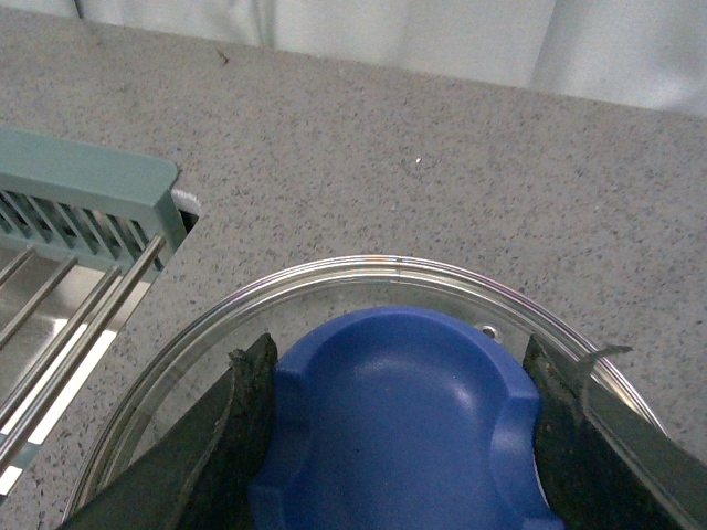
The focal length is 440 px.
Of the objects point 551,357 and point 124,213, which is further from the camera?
point 124,213

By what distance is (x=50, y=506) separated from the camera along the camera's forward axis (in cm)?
14.6

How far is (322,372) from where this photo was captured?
91 millimetres

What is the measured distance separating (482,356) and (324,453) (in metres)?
0.037

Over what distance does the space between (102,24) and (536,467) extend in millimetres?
467

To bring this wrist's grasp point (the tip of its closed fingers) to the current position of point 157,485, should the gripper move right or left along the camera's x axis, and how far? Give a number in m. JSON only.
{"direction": "left", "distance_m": 0.037}

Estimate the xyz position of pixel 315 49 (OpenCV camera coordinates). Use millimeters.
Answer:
(-30, -180, 355)

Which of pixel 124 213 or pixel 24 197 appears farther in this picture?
pixel 24 197

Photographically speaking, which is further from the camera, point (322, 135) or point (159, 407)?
point (322, 135)

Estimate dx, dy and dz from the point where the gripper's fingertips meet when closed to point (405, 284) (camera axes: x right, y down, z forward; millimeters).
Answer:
(9, -14, 63)

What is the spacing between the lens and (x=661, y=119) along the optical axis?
0.999 feet

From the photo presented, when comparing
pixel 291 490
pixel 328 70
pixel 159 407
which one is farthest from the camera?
pixel 328 70

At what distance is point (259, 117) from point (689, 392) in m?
0.277

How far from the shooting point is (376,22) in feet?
1.059

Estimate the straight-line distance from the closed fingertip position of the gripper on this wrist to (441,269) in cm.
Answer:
6.7

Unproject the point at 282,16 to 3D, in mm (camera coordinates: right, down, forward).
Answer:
(-56, -202, 345)

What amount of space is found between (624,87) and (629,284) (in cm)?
18.4

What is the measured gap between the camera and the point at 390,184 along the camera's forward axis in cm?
25.3

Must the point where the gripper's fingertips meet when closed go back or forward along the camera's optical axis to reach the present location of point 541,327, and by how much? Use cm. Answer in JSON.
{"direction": "forward", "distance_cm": 4.8}

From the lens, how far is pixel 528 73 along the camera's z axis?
12.62 inches

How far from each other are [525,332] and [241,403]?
0.109 metres

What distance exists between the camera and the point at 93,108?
0.982ft

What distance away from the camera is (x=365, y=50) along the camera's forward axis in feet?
1.120

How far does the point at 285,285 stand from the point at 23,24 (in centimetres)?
40.3

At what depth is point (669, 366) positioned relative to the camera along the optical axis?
183 millimetres

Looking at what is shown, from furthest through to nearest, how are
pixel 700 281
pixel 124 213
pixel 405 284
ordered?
pixel 124 213
pixel 700 281
pixel 405 284

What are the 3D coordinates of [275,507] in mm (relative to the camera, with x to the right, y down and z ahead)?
(-13, 40, 74)
